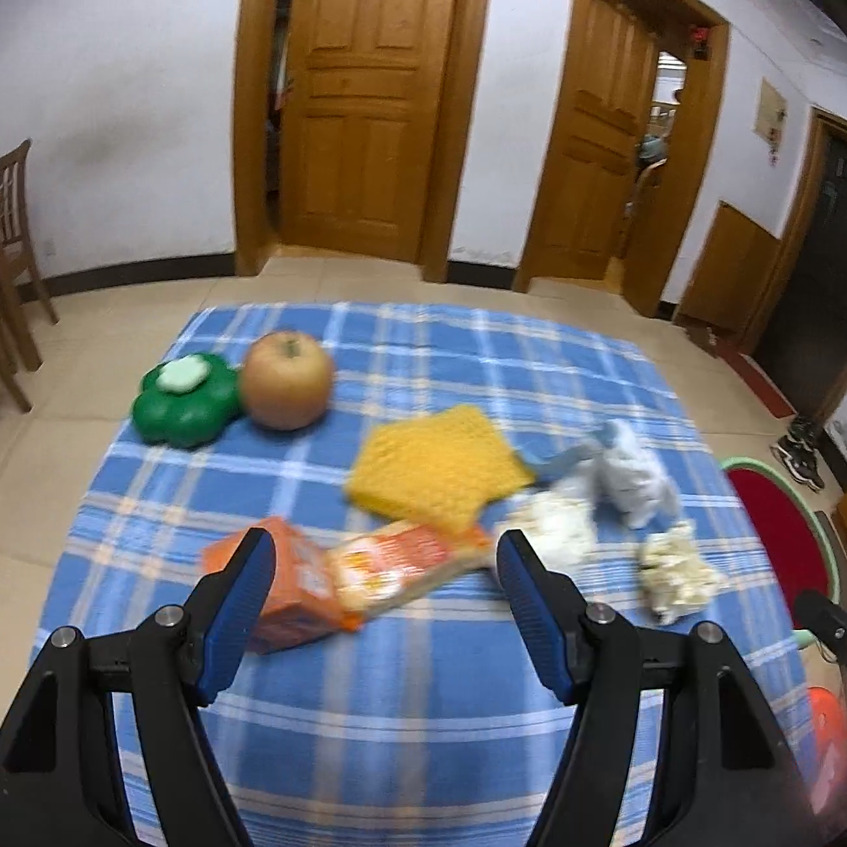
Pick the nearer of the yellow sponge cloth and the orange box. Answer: orange box
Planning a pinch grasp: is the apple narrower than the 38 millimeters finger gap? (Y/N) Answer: N
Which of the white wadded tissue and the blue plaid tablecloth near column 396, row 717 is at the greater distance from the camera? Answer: white wadded tissue
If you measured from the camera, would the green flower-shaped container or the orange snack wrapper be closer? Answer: orange snack wrapper
